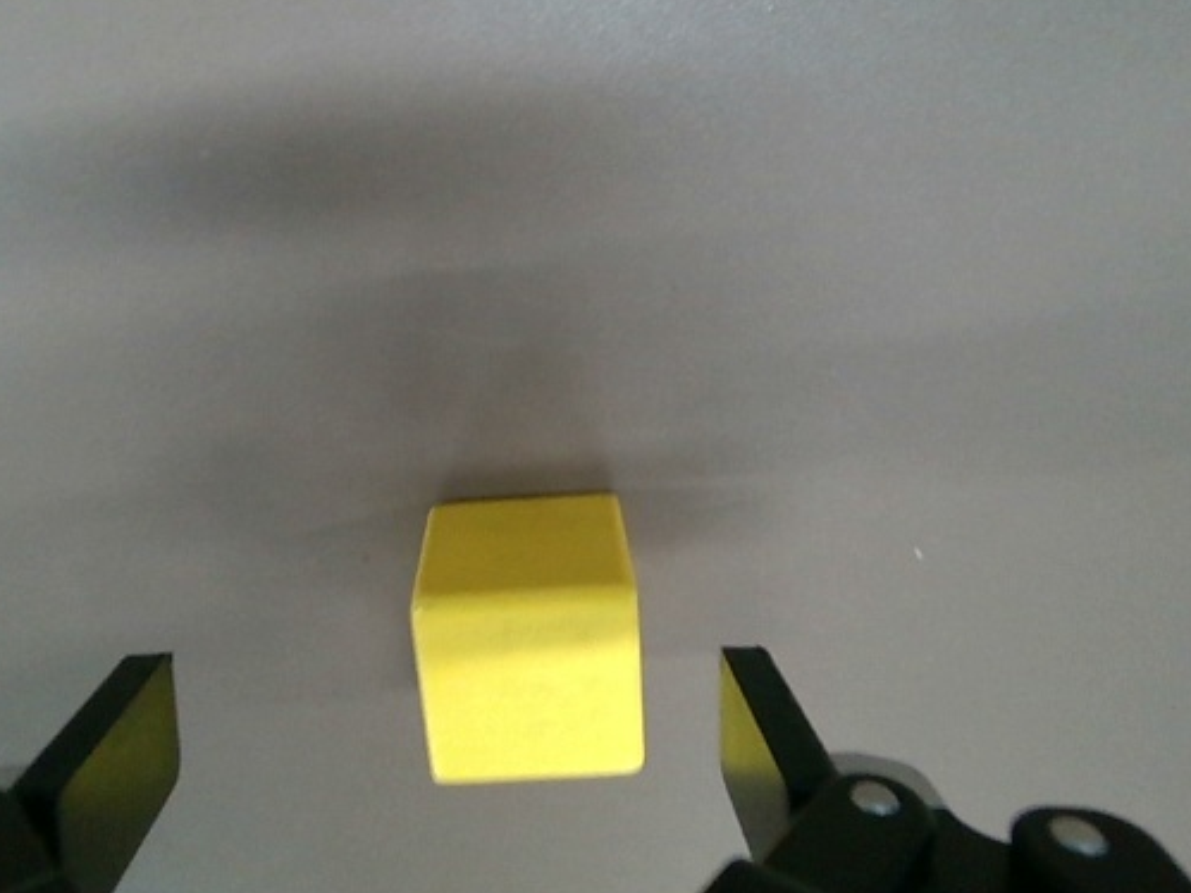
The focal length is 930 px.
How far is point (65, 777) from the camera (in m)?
0.114
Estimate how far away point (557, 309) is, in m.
0.227
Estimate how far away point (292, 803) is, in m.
0.270
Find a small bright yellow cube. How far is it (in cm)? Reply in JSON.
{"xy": [528, 636], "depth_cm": 20.0}
